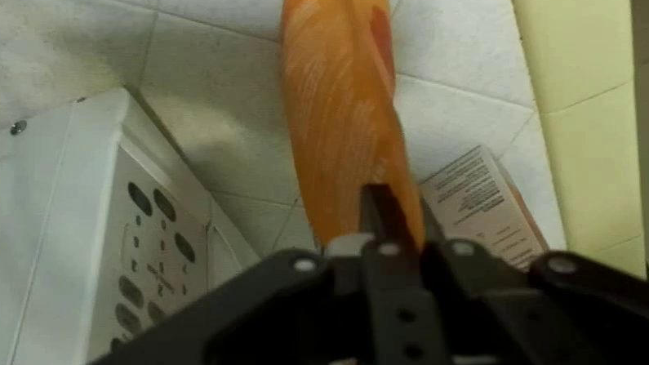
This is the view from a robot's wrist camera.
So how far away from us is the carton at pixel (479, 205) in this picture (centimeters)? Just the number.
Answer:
33.9
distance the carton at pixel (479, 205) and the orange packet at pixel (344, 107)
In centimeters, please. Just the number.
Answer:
18.1
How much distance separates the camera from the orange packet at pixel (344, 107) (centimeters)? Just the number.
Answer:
18.1
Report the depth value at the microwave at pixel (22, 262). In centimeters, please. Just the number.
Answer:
21.0
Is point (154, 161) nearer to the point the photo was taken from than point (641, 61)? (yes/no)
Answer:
yes
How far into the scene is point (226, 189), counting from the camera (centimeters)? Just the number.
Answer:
35.3
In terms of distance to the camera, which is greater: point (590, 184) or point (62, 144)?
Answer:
point (590, 184)
